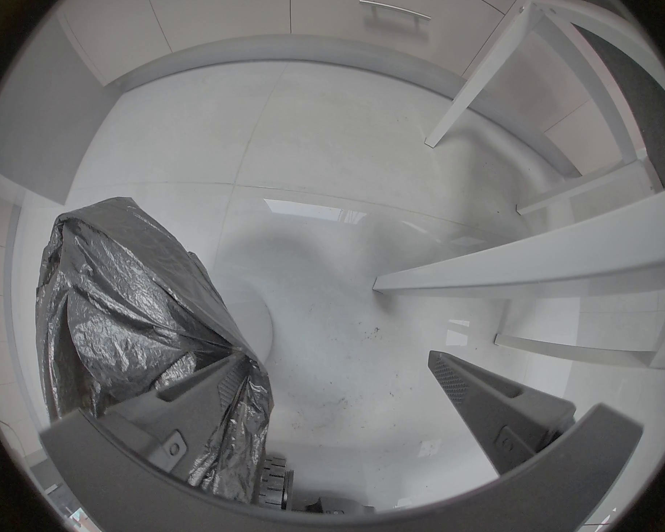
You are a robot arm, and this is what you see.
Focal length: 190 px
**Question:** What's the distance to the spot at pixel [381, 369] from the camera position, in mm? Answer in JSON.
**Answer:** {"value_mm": 318}

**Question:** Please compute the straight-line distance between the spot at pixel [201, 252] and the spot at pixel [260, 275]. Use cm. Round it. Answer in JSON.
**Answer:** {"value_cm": 13}

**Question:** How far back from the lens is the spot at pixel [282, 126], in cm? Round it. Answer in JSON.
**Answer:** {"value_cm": 35}

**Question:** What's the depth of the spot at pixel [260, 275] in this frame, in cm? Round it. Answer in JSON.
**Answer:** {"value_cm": 31}

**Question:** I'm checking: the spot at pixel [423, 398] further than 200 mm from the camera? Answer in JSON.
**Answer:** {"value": true}

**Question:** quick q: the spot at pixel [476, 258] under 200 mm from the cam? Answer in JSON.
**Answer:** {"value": true}

